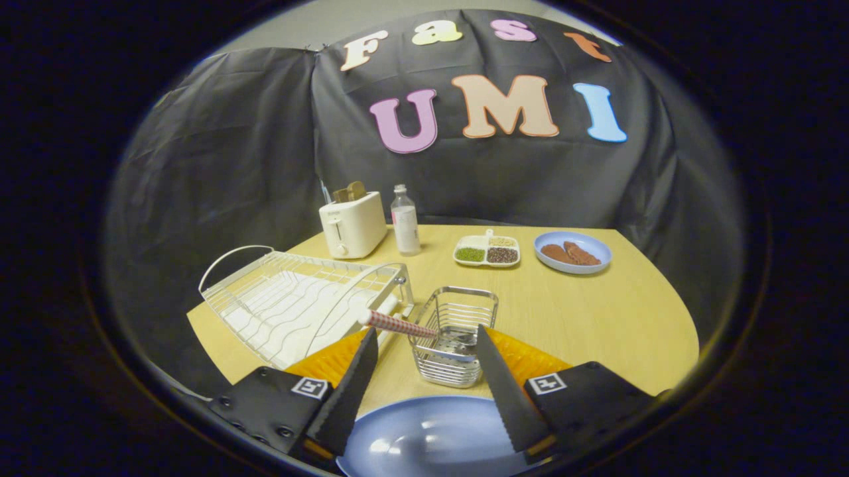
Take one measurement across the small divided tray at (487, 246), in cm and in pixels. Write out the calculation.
Actual size ~ 16.1 cm
Edges: (455, 248), (519, 248)
Apparent size = 519 - 455 = 64 px
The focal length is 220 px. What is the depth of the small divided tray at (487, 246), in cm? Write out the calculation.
Distance = focal length * actual size / apparent size = 220 * 16.1 / 64 = 55.3 cm
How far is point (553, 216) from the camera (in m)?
0.707
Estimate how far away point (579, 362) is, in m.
0.200
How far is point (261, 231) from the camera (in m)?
0.720
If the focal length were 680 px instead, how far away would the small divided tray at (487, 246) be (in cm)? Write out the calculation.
Distance = focal length * actual size / apparent size = 680 * 16.1 / 64 = 171.1 cm
